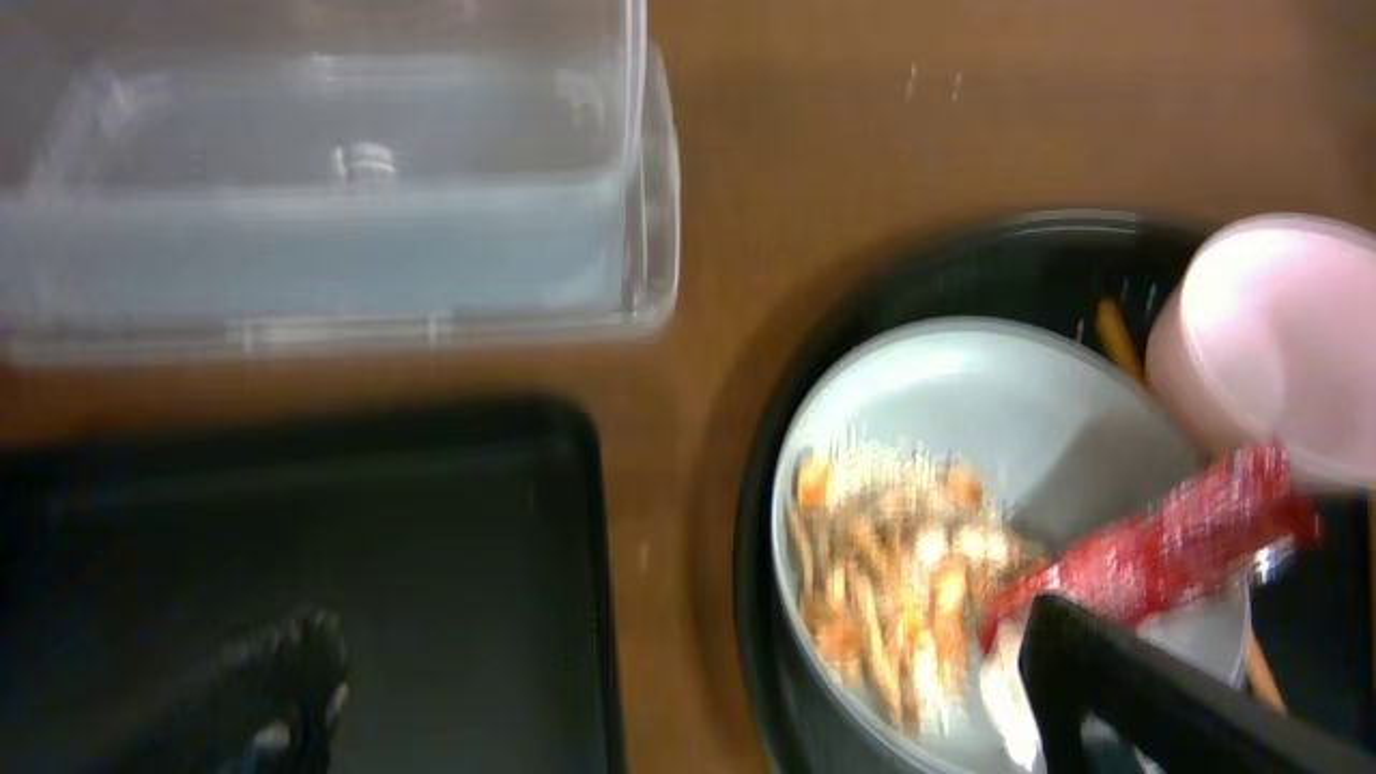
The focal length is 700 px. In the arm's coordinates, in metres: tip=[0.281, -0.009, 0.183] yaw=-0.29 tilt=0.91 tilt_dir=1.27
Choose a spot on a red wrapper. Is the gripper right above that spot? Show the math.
Red wrapper: at (1164, 557)
Where the gripper would land: (677, 694)
Offset right in the picture ≈ 0.184 m
Offset up in the picture ≈ 0.049 m
Picture right, in the arm's axes = (cos(yaw), sin(yaw)) = (cos(-0.29), sin(-0.29)) = (0.958, -0.286)
Picture up, in the arm's axes = (-sin(yaw), cos(yaw)) = (0.286, 0.958)
Move = offset right × picture right + offset up × picture up = 0.184 × (0.958, -0.286) + 0.049 × (0.286, 0.958) = (0.190, -0.006) m
Target = tip + move = (0.281, -0.009) + (0.190, -0.006) = (0.471, -0.015) m
Distance to move = √(0.190² + (-0.006)²) = 0.190 m
Lined up (within 0.02 m)? 0.190 ≥ 0.02, so no
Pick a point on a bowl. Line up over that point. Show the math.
Bowl: at (1258, 351)
Where the gripper would land: (677, 694)
Offset right in the picture ≈ 0.277 m
Offset up in the picture ≈ 0.155 m
Picture right, in the arm's axes = (cos(yaw), sin(yaw)) = (cos(-0.29), sin(-0.29)) = (0.958, -0.286)
Picture up, in the arm's axes = (-sin(yaw), cos(yaw)) = (0.286, 0.958)
Move = offset right × picture right + offset up × picture up = 0.277 × (0.958, -0.286) + 0.155 × (0.286, 0.958) = (0.310, 0.069) m
Target = tip + move = (0.281, -0.009) + (0.310, 0.069) = (0.591, 0.060) m
Distance to move = √(0.310² + 0.069²) = 0.318 m
Already lined up (within 0.02 m)? 0.318 ≥ 0.02, so no
